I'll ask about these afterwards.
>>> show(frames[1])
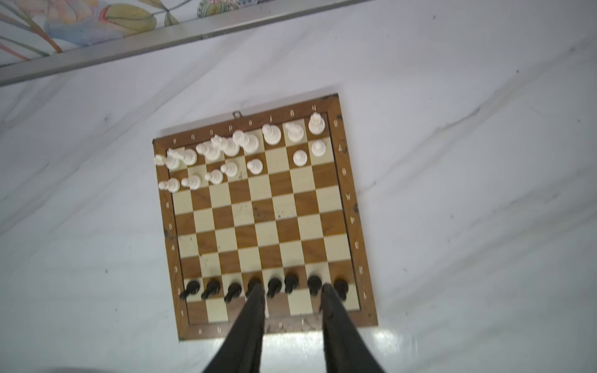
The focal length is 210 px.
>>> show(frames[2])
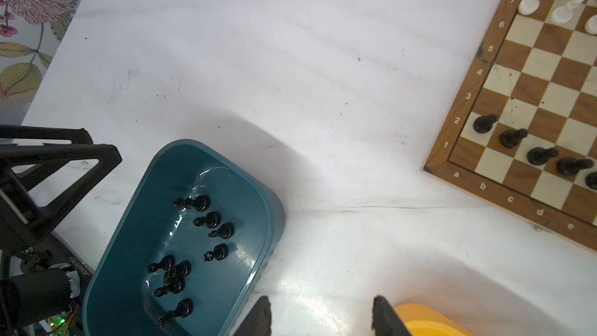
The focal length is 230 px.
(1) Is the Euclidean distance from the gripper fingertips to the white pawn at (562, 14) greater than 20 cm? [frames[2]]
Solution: Yes.
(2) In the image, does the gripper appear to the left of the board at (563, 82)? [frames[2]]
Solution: Yes.
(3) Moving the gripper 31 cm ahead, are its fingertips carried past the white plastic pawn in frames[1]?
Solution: Yes.
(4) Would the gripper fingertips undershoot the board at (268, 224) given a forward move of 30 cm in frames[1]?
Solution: No.
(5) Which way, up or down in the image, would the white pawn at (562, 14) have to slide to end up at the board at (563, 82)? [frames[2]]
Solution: Down.
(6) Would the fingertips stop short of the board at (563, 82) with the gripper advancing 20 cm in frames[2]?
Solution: No.
